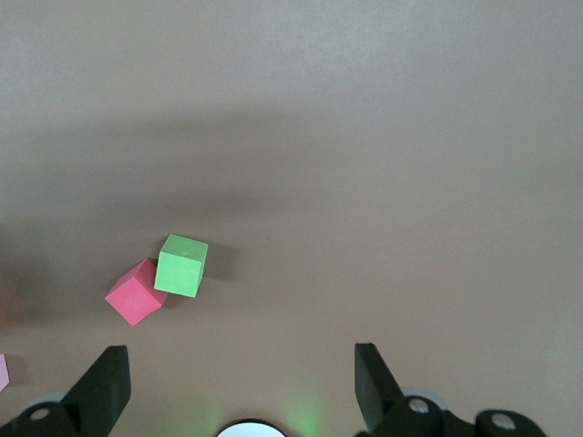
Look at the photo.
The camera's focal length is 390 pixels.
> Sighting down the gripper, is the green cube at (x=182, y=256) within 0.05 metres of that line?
no
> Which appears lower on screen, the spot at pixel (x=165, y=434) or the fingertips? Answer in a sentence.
In the picture, the spot at pixel (x=165, y=434) appears lower than the fingertips.
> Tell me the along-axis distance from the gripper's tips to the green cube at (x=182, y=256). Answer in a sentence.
The axial distance from the jaws to the green cube at (x=182, y=256) is 35.9 centimetres.
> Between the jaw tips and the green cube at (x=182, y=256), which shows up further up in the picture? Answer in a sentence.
The green cube at (x=182, y=256) is further up in the picture.
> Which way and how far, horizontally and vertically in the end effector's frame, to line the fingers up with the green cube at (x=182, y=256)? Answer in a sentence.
The alignment correction needed for the green cube at (x=182, y=256) in the gripper's frame is 10.2 centimetres left and 4.4 centimetres down.
